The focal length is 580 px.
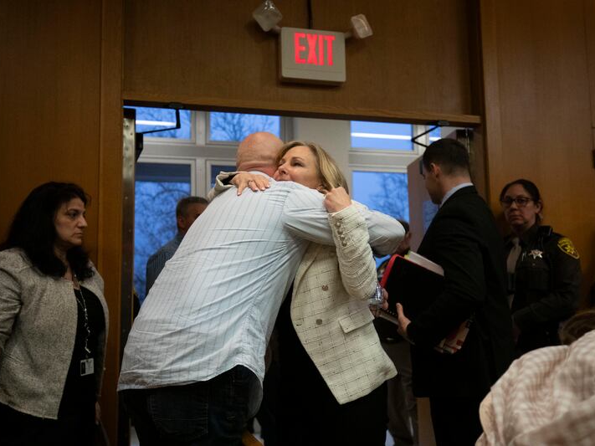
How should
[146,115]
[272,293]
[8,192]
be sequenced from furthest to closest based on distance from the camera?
[146,115] > [8,192] > [272,293]

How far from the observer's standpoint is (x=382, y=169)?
5.86 metres

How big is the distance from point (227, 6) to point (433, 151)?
1452 millimetres

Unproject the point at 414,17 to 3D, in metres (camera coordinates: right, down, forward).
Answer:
(0.70, -1.22, 3.47)

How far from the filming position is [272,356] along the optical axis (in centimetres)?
230

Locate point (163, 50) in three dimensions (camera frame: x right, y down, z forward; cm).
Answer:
(-70, -91, 307)

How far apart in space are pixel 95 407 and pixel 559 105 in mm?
3061

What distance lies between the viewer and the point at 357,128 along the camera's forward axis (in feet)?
19.4

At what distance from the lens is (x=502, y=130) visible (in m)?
3.44

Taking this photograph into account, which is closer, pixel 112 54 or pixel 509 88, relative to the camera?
pixel 112 54

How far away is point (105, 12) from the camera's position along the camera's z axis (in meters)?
2.94

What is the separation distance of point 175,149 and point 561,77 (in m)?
3.17

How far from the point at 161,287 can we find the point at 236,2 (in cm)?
223

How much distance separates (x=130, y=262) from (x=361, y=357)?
170cm

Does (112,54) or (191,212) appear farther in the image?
(191,212)

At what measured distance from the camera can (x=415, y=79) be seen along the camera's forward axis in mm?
3438

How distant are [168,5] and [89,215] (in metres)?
1.20

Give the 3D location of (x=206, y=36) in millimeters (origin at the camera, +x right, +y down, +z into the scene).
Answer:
(-490, -1003, 3139)

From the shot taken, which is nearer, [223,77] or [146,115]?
[223,77]

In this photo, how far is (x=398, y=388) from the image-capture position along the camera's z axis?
3737 mm

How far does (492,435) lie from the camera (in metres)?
0.77

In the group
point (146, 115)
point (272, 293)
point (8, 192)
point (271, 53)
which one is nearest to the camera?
point (272, 293)

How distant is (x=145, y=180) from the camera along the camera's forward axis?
532 centimetres
